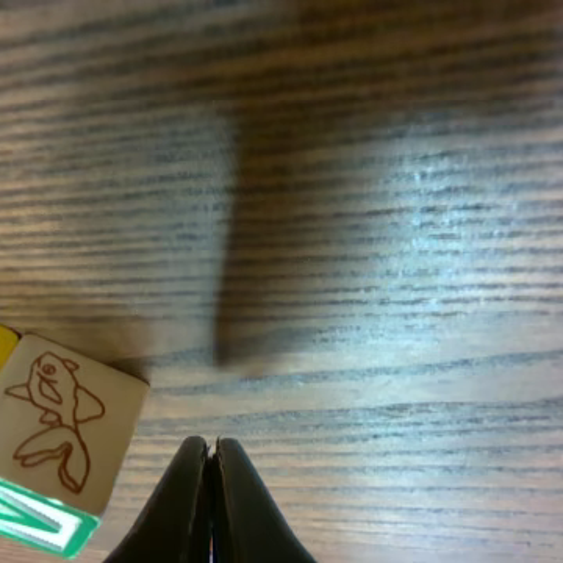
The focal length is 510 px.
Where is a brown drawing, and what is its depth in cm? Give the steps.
Location: (72, 407)
Opposite edges: (30, 466), (74, 377)
Apparent size = √((74 − 30)² + (466 − 377)²) = 99 px
Physical size ≈ 1.9 cm
Depth = focal length × physical size / apparent size = 510 × 1.9 / 99 = 9.8 cm
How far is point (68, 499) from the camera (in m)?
0.09
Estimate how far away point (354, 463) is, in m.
0.12
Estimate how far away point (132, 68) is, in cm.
6.6
